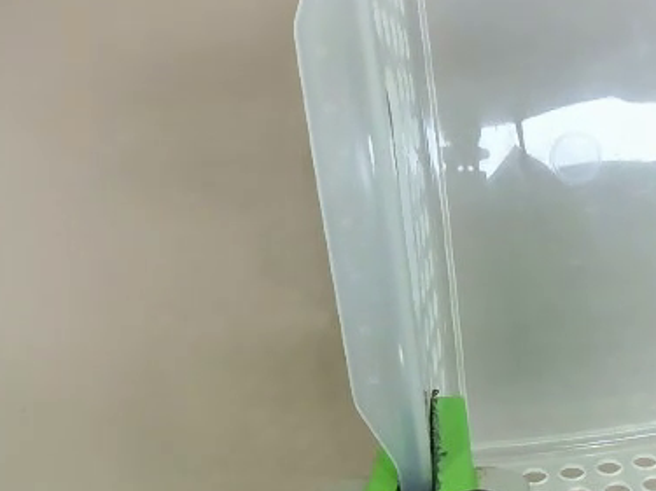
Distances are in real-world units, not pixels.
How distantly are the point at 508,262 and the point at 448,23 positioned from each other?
76 millimetres

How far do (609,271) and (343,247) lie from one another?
0.381ft

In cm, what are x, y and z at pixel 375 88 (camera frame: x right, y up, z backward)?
(0.8, 2.7, -10.8)

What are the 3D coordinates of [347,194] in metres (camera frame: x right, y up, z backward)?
(0.003, 0.009, -0.109)

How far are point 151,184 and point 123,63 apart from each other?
43mm

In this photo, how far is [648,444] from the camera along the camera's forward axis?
19.4 centimetres

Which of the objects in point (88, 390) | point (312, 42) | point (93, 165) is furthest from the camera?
point (88, 390)

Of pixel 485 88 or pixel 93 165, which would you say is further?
pixel 93 165

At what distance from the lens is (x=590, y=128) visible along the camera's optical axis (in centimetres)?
17.7

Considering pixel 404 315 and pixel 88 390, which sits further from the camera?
pixel 88 390

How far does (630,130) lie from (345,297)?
0.12 metres

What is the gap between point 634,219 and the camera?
0.18 metres

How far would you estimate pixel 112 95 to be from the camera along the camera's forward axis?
21.0cm

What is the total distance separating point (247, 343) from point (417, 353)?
107 mm

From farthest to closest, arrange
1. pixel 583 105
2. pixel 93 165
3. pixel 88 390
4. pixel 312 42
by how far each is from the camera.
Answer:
pixel 88 390
pixel 93 165
pixel 583 105
pixel 312 42

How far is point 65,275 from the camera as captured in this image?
0.23m

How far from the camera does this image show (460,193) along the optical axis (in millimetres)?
190

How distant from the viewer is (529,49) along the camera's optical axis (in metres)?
0.17

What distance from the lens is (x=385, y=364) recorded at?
11.5 cm

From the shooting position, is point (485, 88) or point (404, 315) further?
point (485, 88)

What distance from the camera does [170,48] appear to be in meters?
0.20

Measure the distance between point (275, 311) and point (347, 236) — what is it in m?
0.11

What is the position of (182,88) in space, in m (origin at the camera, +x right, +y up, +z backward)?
(-0.049, 0.052, -0.204)
